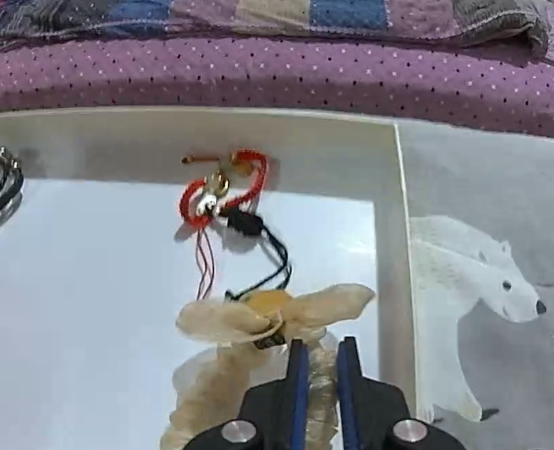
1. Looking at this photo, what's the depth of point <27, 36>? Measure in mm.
The camera is 893 mm from point <27, 36>.
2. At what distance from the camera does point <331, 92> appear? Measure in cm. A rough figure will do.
The depth is 80 cm.
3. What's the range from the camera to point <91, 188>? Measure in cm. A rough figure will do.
Around 22 cm.
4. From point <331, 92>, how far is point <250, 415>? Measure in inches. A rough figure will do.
approx 31 in
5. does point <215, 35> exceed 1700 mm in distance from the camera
no
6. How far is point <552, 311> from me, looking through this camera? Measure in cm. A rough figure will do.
Point <552, 311> sits about 17 cm away.
